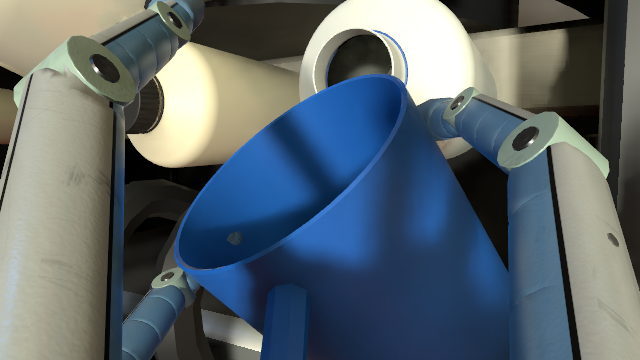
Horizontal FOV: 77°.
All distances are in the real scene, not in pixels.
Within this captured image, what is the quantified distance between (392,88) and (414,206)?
52mm

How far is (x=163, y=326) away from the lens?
13.6 centimetres

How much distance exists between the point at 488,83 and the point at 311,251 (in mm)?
311

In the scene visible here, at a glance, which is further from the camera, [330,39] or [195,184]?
[195,184]

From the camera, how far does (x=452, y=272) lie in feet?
0.417

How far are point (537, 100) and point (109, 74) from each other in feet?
1.524

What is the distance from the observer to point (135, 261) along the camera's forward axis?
681 mm

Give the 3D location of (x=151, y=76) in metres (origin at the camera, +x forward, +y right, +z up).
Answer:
(0.092, -0.038, 0.024)

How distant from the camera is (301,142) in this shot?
195mm

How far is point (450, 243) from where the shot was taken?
12.6 centimetres

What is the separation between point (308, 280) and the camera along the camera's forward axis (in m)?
0.109

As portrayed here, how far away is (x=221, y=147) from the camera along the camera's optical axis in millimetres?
394

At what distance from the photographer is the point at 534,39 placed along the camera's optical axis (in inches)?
17.14

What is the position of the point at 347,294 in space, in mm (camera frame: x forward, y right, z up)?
(113, 8, -32)

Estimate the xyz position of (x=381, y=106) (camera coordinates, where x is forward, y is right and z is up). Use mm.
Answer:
(166, 25, 30)

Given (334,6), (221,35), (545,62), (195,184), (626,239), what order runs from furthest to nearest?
1. (195,184)
2. (221,35)
3. (545,62)
4. (334,6)
5. (626,239)

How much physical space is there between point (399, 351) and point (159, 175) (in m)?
0.997

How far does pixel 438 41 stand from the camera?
263mm

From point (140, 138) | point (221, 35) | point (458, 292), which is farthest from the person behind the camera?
point (221, 35)

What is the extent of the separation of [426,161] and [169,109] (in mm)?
290

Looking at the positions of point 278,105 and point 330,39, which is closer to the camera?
point 330,39

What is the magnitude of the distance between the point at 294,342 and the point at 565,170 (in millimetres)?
70

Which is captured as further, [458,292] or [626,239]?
[626,239]
